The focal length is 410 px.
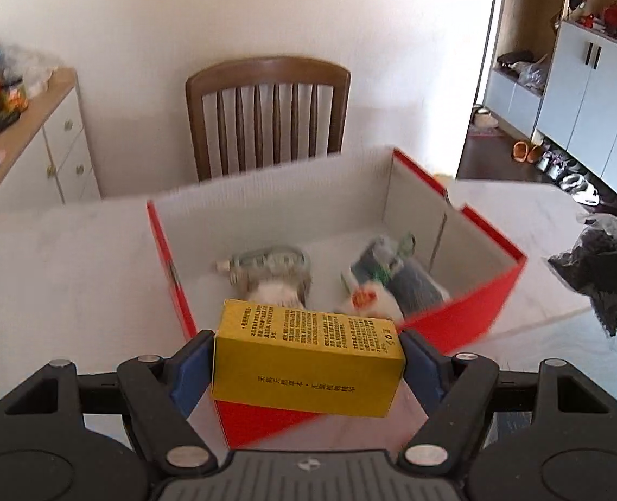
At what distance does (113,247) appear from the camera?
46.1cm

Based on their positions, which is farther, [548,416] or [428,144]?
[428,144]

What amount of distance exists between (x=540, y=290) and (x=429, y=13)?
995mm

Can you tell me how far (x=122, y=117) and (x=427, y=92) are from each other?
0.97 m

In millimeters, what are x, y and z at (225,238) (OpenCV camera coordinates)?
(-87, -12, 419)

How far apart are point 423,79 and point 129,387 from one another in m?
1.34

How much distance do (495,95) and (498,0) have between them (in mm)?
753

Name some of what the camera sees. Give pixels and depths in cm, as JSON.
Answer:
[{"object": "wooden chair", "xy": [267, 70], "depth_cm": 101.8}, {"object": "open red box", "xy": [463, 318], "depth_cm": 31.4}, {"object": "yellow box", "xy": [307, 361], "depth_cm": 12.4}]

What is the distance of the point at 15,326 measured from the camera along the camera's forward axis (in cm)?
35.6

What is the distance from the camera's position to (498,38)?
8.377 ft

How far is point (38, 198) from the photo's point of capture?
0.71 metres

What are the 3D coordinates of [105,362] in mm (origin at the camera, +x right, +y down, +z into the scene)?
(-192, 107, 341)

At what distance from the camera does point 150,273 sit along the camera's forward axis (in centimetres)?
43.4

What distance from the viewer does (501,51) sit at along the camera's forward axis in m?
2.65

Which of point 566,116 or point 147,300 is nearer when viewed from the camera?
point 147,300

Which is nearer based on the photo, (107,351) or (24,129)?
(107,351)

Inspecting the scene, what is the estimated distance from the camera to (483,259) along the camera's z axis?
367 millimetres

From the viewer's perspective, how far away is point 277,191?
0.42 meters
